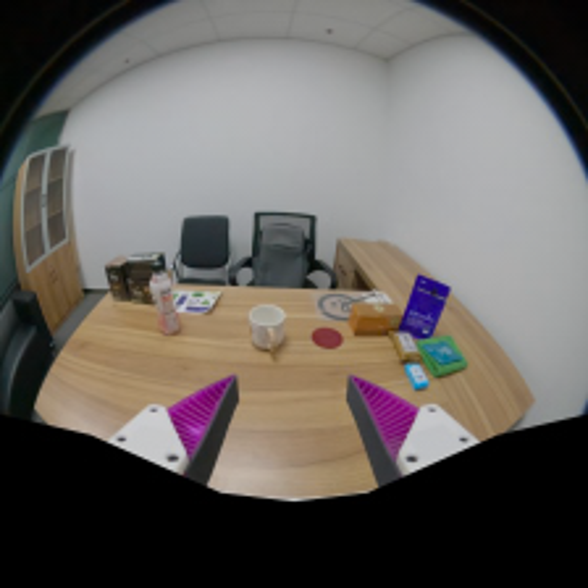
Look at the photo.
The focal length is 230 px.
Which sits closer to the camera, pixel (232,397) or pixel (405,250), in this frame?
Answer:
The nearer one is pixel (232,397).
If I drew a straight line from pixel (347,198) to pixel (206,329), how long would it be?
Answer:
Around 160.9 centimeters.
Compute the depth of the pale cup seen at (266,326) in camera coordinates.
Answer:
The camera is 53.1 centimeters from the pale cup seen at (266,326).
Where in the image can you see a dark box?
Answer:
(135,274)
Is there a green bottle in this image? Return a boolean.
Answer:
false
